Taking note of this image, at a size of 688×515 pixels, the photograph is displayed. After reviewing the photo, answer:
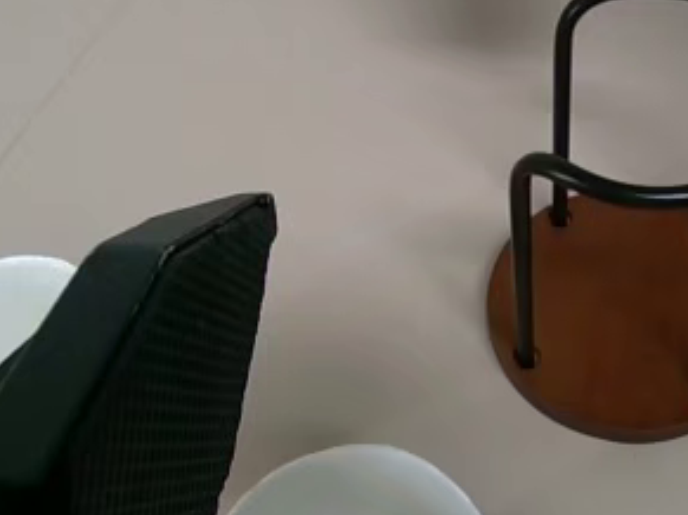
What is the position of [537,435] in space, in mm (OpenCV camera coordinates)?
(68, 62, 329)

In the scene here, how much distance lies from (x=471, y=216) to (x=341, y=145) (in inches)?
2.77

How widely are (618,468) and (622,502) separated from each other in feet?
0.038

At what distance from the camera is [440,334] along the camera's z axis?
357 millimetres

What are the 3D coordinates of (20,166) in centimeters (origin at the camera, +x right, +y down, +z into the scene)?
(-14.3, -4.2, 44.0)

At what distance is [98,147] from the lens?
43.9 centimetres

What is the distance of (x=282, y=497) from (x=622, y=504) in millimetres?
125

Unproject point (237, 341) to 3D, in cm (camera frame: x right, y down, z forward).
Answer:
(-1.0, 0.8, 9.6)

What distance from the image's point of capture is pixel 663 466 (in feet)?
1.027

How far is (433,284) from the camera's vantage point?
0.369m

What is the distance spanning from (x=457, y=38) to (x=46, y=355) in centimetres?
39.0

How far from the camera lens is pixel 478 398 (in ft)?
1.118

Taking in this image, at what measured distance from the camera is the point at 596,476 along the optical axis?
0.317m

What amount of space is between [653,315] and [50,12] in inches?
13.55

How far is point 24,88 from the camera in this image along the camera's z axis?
18.42 inches

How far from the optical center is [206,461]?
0.087m

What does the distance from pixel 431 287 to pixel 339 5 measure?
0.171 meters

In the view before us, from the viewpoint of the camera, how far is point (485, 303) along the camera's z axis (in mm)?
355
